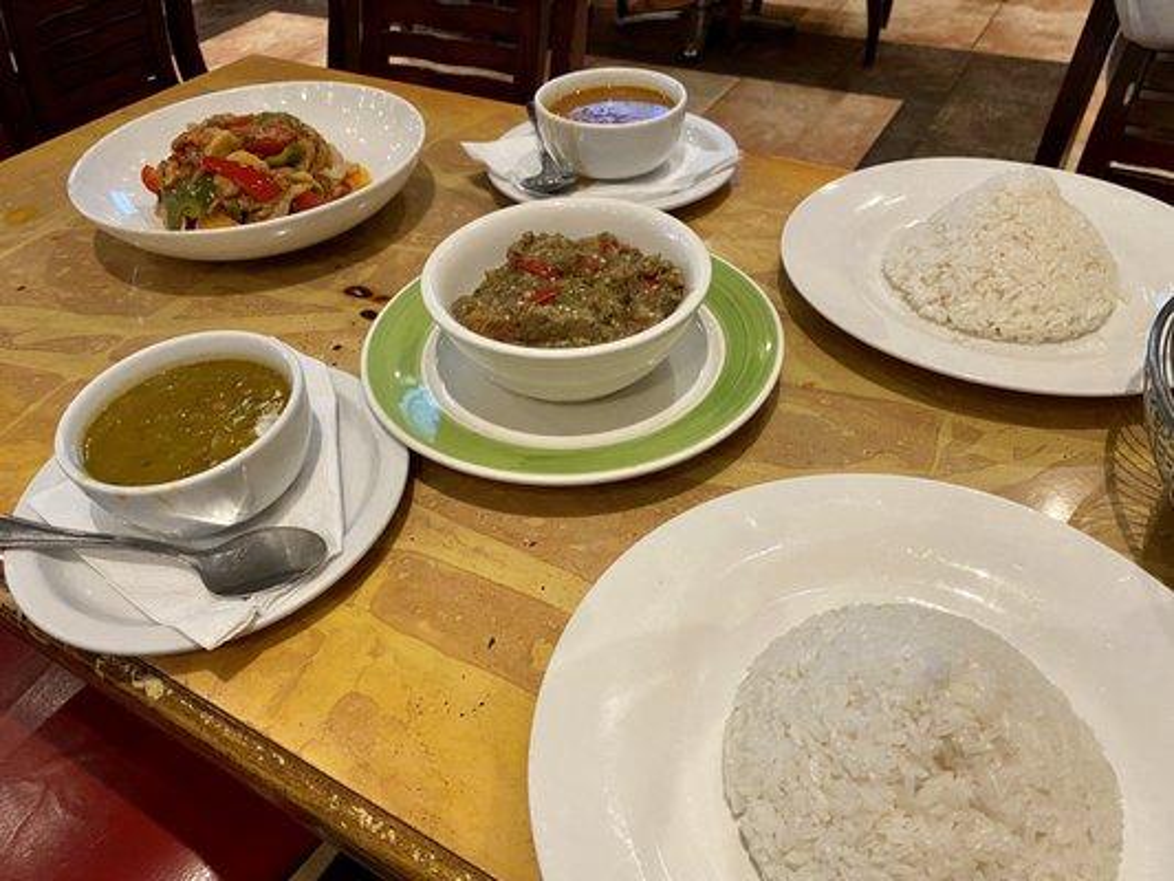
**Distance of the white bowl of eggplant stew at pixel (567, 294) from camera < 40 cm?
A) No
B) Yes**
A

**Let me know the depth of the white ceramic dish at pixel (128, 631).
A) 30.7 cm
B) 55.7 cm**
B

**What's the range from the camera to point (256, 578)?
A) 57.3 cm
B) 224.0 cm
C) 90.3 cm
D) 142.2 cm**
A

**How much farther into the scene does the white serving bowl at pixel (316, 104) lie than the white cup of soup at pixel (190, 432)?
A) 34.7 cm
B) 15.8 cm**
A

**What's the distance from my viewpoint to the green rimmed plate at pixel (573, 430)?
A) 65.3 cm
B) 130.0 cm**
A

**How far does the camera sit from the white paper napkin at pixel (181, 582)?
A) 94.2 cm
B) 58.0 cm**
B

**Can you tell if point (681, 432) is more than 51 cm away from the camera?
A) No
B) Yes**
B

